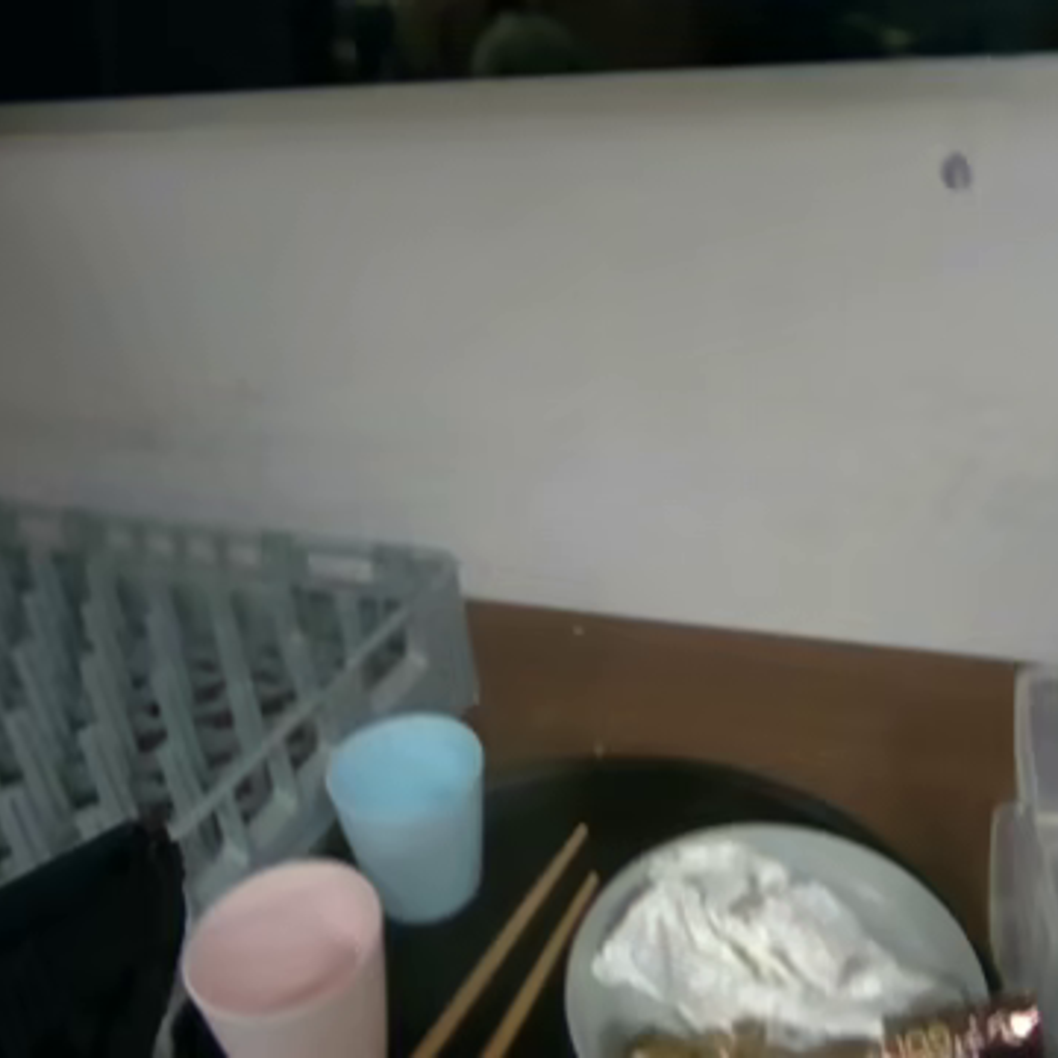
Grasp planning: width of the light blue cup at <407, 765>?
1: 7 centimeters
2: 4 centimeters
1
How much length does the light blue cup at <407, 765> have?
1: 10 centimeters
2: 19 centimeters
1
When you look at this photo, can you tell me which of the two, the pink cup at <280, 965> or the white plate at <883, 894>, is positioned farther away from the camera that took it?
1: the white plate
2: the pink cup
1
